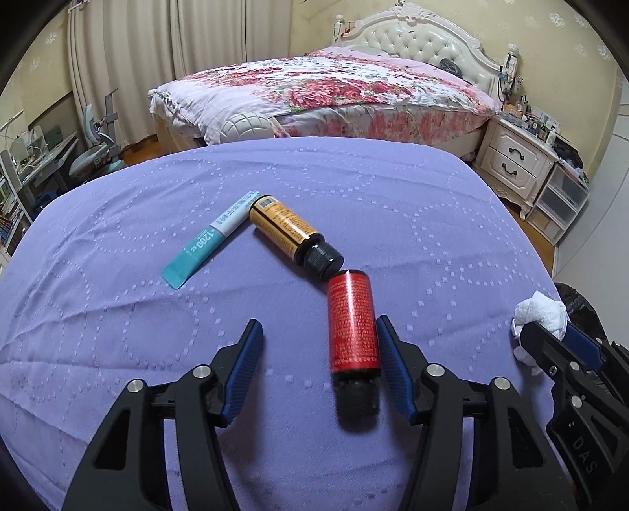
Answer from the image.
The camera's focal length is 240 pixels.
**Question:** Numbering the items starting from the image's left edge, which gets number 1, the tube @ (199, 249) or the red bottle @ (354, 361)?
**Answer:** The tube

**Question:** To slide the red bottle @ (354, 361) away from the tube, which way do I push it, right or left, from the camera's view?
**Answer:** Right

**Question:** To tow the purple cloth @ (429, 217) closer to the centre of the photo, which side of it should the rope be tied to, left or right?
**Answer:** Left

